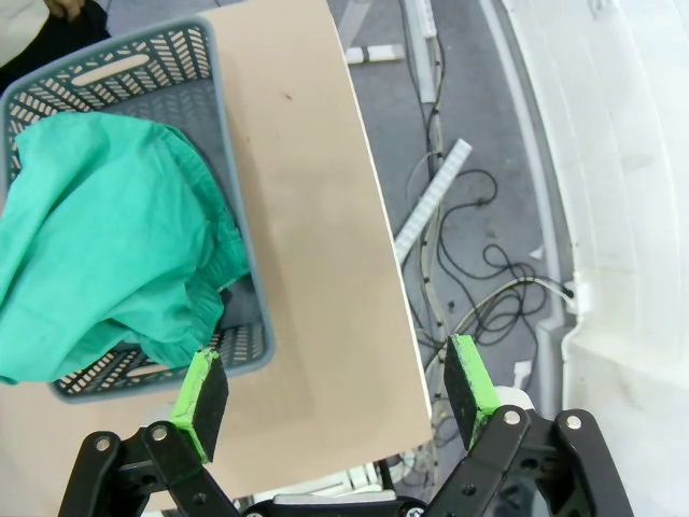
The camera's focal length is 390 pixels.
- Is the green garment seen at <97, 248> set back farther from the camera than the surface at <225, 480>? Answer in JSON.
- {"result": false}
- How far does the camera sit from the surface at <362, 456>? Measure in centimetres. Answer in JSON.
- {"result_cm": 46.4}
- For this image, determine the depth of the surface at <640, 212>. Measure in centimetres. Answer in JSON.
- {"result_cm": 101.6}
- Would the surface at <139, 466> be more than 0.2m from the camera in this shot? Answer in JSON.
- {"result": false}
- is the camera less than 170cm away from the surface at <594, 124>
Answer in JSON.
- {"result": true}
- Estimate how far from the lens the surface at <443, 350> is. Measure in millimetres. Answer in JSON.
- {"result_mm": 1451}
